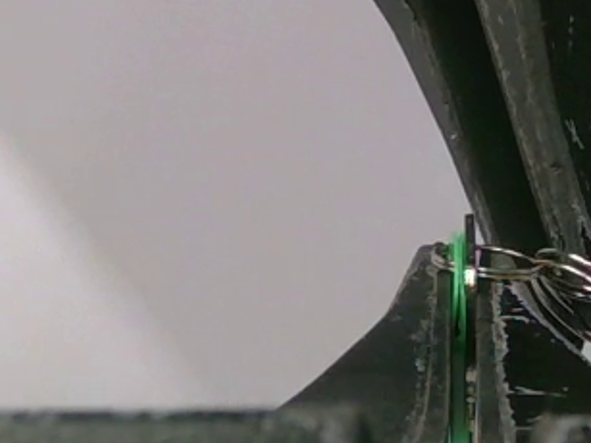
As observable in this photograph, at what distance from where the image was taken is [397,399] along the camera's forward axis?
82mm

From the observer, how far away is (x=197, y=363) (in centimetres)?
72.2

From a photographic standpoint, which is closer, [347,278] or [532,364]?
[532,364]

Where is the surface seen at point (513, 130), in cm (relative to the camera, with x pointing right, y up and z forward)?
(3.6, 1.5, 13.3)

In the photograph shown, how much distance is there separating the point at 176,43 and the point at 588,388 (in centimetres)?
77.4

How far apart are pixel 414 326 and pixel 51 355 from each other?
0.631 m

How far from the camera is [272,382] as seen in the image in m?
0.730

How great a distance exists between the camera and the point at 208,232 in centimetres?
76.3

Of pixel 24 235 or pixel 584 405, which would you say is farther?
pixel 24 235

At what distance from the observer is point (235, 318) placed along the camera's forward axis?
742 mm

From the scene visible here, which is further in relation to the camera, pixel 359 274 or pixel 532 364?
pixel 359 274

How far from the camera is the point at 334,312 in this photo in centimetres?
76.6

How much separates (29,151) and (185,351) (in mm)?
211

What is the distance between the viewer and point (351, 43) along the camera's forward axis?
875mm

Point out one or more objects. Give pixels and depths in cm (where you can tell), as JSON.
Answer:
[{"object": "keyring through linked split rings", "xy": [582, 278]}, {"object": "green-tagged key", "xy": [459, 345], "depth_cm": 9.8}]

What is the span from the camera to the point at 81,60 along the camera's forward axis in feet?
2.579

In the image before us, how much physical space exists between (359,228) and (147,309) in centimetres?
20.4

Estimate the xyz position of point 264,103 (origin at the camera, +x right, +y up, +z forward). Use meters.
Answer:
(-0.026, 0.115, 0.823)
